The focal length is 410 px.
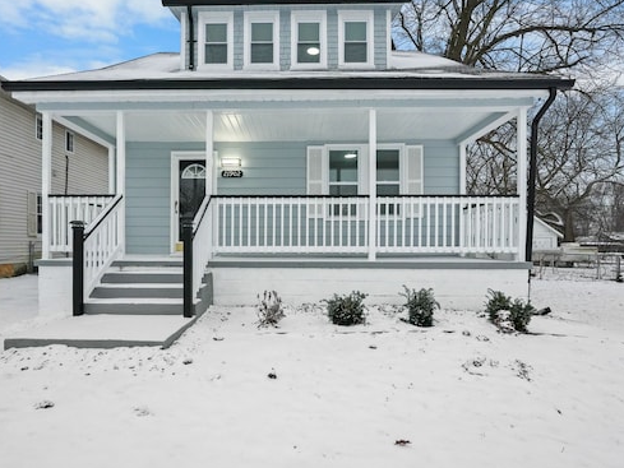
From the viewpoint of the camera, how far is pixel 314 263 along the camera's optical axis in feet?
21.0

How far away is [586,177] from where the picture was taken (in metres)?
20.7

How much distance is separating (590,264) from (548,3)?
10.9 m

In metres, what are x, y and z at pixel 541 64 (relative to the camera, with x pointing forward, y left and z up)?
(13.77, -7.34, 5.46)

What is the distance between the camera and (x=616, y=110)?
19.4 meters

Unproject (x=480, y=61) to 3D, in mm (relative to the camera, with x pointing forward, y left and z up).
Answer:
(14741, -5817, 5994)

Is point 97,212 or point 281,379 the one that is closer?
point 281,379

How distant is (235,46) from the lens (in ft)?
26.5

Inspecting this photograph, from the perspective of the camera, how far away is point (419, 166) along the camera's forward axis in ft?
28.0

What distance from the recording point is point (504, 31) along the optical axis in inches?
571

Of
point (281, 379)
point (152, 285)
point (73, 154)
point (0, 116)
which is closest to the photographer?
point (281, 379)

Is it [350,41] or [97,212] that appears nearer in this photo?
[97,212]

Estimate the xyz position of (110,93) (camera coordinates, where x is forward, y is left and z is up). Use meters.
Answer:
(6.04, 3.08, 2.14)

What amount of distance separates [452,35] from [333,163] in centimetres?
922

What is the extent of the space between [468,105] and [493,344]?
12.2ft

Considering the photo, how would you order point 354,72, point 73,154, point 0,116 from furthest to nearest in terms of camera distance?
point 73,154 → point 0,116 → point 354,72

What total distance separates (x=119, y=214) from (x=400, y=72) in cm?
536

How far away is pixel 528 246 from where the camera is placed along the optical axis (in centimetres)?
668

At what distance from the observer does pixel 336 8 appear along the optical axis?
8214 mm

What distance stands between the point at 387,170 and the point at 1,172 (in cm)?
1100

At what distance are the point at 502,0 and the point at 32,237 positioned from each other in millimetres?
17435

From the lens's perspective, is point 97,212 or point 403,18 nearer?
point 97,212

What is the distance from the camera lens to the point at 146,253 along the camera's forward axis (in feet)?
27.4
